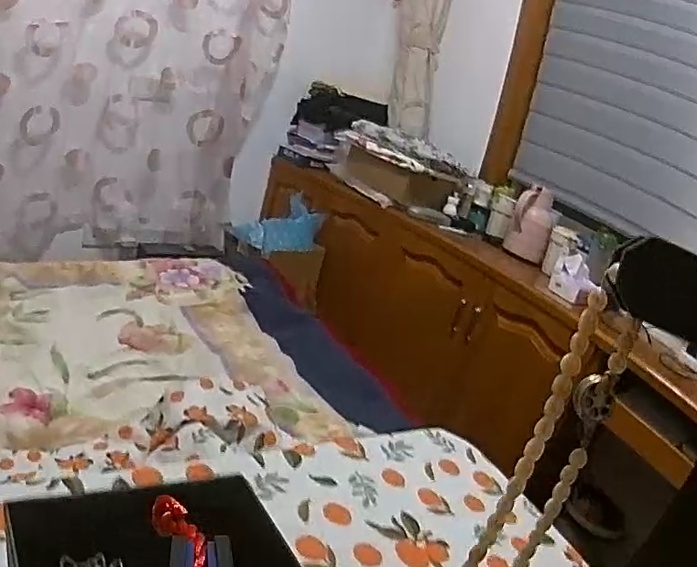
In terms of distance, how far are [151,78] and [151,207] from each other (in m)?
0.51

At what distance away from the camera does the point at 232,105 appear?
210.3 cm

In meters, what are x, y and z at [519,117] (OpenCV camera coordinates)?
(0.667, -0.641, 2.017)

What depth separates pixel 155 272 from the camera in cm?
137.1

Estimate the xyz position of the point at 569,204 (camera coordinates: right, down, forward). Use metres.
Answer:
(0.790, -0.307, 1.893)

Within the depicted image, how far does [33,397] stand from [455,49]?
6.671 ft

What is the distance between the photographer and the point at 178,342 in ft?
3.59

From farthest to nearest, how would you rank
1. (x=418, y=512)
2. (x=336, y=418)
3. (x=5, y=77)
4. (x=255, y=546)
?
(x=5, y=77) → (x=336, y=418) → (x=418, y=512) → (x=255, y=546)

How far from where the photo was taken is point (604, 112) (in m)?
1.78

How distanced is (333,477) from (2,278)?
1.05m

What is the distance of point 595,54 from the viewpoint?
5.880ft

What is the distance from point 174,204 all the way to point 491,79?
133.4 centimetres

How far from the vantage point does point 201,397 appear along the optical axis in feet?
2.34

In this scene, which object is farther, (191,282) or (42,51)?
(42,51)

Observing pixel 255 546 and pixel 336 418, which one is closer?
pixel 255 546

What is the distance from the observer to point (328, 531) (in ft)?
1.14

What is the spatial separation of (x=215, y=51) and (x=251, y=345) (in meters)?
1.32

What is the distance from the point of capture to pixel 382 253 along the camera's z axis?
188.5 cm

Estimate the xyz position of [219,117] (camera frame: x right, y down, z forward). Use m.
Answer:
(-0.461, -0.655, 2.091)

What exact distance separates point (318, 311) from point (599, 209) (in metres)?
1.10

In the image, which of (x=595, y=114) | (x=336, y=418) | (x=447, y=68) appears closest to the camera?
(x=336, y=418)

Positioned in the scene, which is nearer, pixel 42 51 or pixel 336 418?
pixel 336 418

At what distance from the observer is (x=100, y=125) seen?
1849 millimetres
